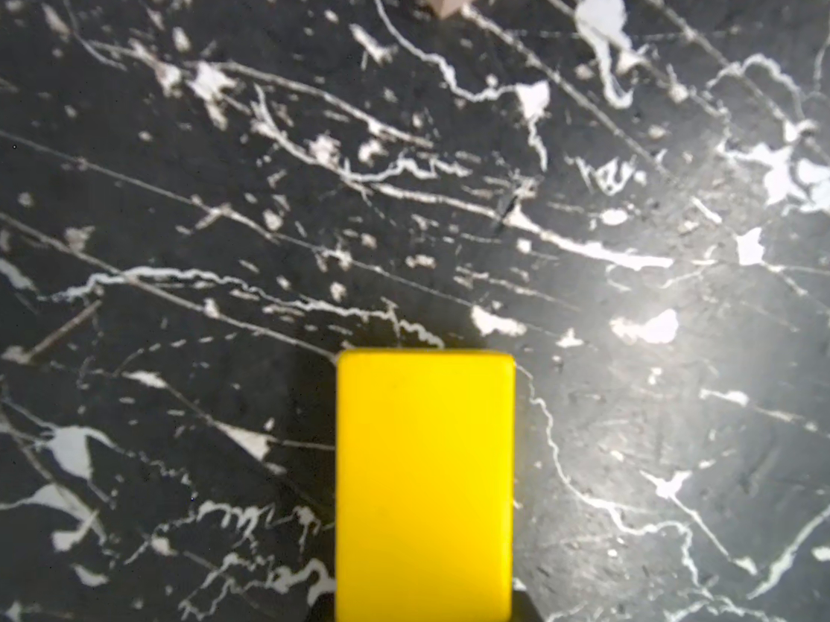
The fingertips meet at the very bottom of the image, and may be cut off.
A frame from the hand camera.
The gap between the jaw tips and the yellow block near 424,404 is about 2 in.
